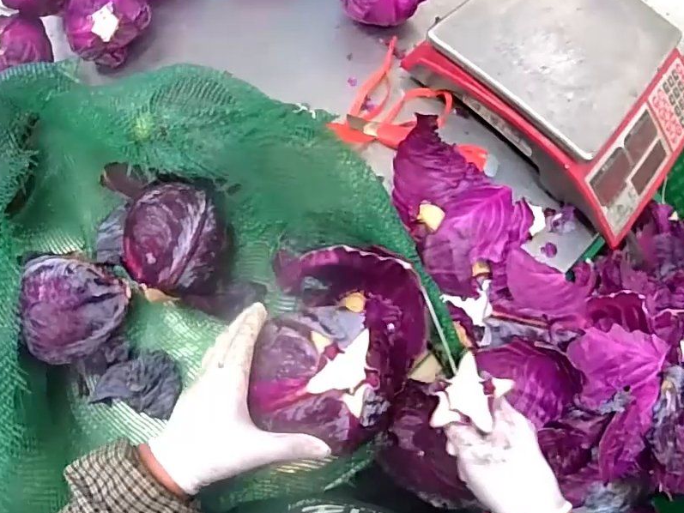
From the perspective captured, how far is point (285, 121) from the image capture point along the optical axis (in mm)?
454

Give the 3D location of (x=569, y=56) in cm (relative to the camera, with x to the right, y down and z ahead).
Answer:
(25.9, -21.6, 51.9)

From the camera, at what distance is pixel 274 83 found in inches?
24.78

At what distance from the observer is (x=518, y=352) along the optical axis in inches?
19.81

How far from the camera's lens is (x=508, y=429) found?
364mm

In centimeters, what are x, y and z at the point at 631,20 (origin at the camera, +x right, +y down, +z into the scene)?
(37.3, -28.4, 53.9)

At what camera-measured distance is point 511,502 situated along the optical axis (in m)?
0.339

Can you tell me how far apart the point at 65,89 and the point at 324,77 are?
1.037ft

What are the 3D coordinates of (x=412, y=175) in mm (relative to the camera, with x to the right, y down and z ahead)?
(76, -86, 554)

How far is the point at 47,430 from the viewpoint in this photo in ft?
1.368

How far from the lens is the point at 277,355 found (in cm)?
38.6

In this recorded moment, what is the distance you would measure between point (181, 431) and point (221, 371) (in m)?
0.055

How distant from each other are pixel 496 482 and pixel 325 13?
23.76 inches

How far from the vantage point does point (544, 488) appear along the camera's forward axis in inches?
13.59

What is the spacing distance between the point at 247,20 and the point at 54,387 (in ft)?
1.753

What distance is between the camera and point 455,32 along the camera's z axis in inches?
20.88
